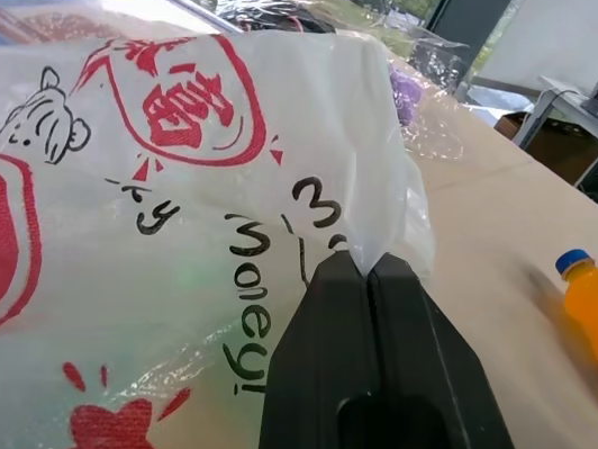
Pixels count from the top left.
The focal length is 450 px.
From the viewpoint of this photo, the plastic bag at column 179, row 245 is 12 cm away.
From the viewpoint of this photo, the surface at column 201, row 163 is 12 cm away.
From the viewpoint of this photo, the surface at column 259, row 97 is 12 cm away.
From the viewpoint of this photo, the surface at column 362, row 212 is 10 cm away.
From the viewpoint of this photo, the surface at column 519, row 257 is 40 cm away.
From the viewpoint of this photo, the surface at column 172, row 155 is 13 cm away.
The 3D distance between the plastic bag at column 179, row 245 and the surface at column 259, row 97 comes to 5 cm.
